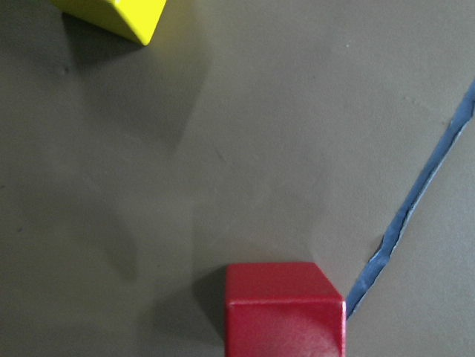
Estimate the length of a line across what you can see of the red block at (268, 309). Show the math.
Real size ≈ 4.6 cm
Opposite edges: (226, 309), (344, 309)
Apparent size = 344 - 226 = 118 px
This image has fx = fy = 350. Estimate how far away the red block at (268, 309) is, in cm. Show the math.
Distance = focal length · real size / apparent size = 350 · 4.6 / 118 = 13.6 cm
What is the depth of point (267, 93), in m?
0.182
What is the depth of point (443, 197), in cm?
18.8
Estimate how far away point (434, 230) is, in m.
0.189
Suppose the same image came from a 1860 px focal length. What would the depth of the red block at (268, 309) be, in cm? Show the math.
Distance = focal length · real size / apparent size = 1860 · 4.6 / 118 = 72.5 cm
